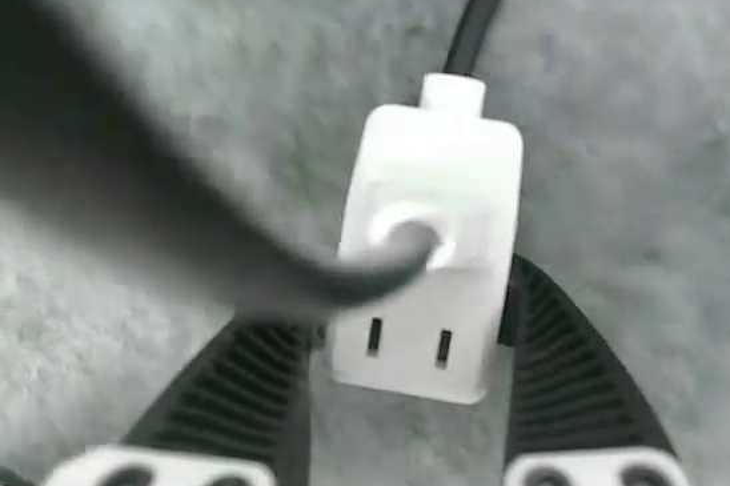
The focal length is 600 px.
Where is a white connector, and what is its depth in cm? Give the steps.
Location: (440, 165)
Edge pixels: (401, 392), (455, 76)
Size in the image = √((455 - 401)² + (392 - 76)²) = 321 px
Physical size ≈ 5.9 cm
Distance = focal length · physical size / size in the image = 600 · 5.9 / 321 = 11.0 cm
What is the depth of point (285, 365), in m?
0.097
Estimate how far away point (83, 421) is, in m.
0.162
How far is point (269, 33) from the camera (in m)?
0.144
